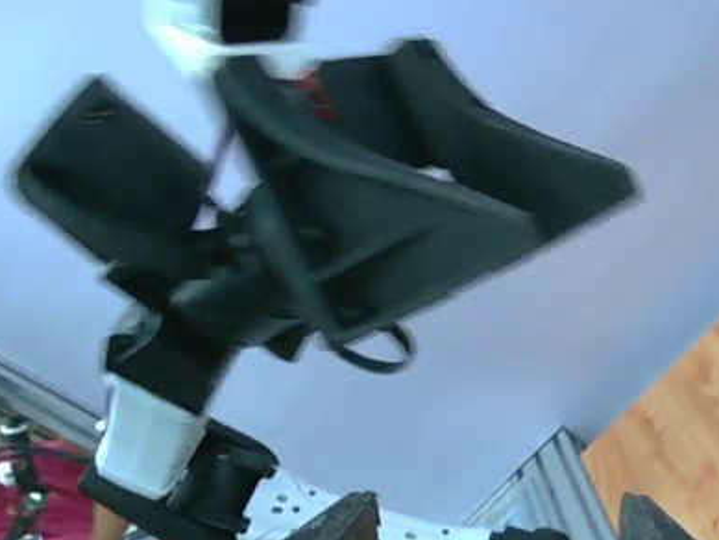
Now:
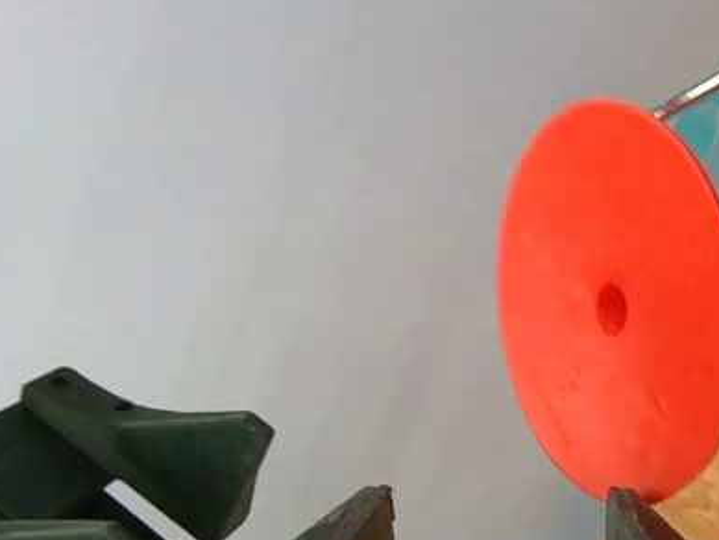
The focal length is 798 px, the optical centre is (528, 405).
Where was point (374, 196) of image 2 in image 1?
[539, 35]
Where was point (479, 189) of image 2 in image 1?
[633, 61]
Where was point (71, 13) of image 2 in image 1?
out of view
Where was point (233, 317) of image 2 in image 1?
hidden
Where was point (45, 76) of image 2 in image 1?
out of view
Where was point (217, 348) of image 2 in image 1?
hidden
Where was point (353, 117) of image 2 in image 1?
out of view
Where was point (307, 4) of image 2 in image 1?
out of view
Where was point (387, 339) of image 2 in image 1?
hidden
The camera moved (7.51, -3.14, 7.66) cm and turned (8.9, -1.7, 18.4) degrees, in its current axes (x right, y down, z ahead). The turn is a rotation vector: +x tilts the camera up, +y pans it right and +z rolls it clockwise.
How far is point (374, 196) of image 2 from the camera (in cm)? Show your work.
Match in image 1: (539, 35)
Lens distortion: small
With the camera's turn undone = (539, 35) rotated by (-8.9, 1.7, -18.4) degrees = (469, 186)
Parallax in x = 469 - 374 = 95 px
Pixels from centre = 469 - 528 = -59 px
Depth = (focal length · move right - pixels from centre · move ahead) / parallax = (798 · 7.51 - (-59) · 7.66) / 95 = (5992.98 - (-451.94)) / 95 = 6444.92 / 95 = 67.8 cm
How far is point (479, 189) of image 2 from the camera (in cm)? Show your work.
Match in image 1: (633, 61)
Lens distortion: small
With the camera's turn undone = (633, 61) rotated by (-8.9, 1.7, -18.4) degrees = (561, 179)
Parallax in x = 561 - 479 = 82 px
Pixels from centre = 561 - 528 = 33 px
Depth = (focal length · move right - pixels from centre · move ahead) / parallax = (798 · 7.51 - 33 · 7.66) / 82 = (5992.98 - 252.78) / 82 = 5740.2 / 82 = 70.0 cm
